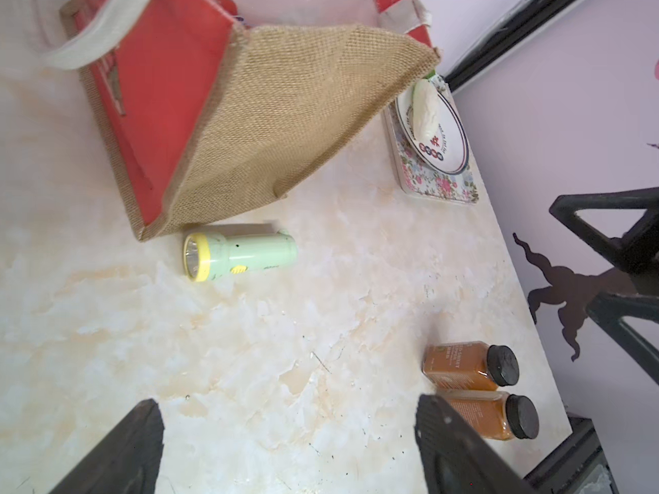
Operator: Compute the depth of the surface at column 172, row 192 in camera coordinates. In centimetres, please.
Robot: 24.0 centimetres, roughly.
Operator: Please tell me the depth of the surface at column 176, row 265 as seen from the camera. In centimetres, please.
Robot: The camera is 32.6 centimetres from the surface at column 176, row 265.
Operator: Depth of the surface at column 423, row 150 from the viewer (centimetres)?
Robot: Roughly 65.4 centimetres from the viewpoint.
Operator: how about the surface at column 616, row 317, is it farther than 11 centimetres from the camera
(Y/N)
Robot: Y
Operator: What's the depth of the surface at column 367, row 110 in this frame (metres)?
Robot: It's roughly 0.308 metres from the lens.
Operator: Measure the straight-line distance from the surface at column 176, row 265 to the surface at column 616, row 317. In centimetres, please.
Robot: Best guess: 32.9 centimetres.
